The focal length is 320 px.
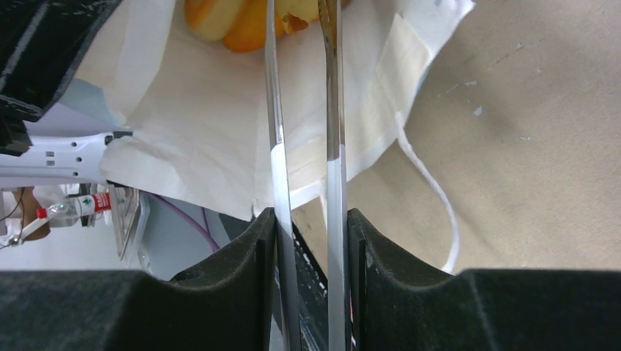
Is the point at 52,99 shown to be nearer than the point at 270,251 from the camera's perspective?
No

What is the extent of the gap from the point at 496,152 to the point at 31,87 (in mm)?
282

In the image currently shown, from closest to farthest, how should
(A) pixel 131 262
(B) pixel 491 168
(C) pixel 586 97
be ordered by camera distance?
(C) pixel 586 97 → (B) pixel 491 168 → (A) pixel 131 262

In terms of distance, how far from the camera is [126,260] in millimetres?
793

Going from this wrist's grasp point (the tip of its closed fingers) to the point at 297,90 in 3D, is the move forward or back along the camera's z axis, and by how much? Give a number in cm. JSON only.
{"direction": "forward", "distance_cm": 11.2}

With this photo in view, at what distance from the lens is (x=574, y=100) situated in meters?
0.191

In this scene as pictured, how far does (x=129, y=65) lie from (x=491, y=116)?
0.804 ft

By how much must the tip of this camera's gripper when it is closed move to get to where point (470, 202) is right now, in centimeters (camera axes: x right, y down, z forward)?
(11.9, 0.2, 9.0)

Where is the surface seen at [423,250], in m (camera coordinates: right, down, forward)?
(0.092, 0.060, 0.270)

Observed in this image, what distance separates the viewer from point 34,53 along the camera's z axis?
0.151 meters

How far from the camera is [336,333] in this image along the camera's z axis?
120 mm

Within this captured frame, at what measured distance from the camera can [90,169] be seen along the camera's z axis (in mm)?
367

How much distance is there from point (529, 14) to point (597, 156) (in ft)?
0.329

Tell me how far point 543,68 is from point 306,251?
28.4 centimetres

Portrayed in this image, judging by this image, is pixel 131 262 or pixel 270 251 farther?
pixel 131 262

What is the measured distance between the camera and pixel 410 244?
0.912ft

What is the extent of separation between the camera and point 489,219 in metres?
0.230

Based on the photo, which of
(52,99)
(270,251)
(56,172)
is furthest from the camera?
(56,172)

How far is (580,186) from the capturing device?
0.629 feet

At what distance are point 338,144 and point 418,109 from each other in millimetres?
157

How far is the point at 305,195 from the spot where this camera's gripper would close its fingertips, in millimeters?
65

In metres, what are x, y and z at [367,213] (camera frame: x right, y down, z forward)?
(0.050, 0.033, 0.310)

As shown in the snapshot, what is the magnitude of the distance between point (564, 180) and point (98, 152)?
44.6 centimetres

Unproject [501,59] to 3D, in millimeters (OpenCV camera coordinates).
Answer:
(129, -84, 218)

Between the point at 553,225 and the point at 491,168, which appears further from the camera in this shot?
the point at 491,168

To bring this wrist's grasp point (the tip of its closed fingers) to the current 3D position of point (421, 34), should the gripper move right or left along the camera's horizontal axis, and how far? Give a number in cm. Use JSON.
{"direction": "right", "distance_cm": 4.9}

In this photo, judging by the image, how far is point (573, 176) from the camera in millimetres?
194
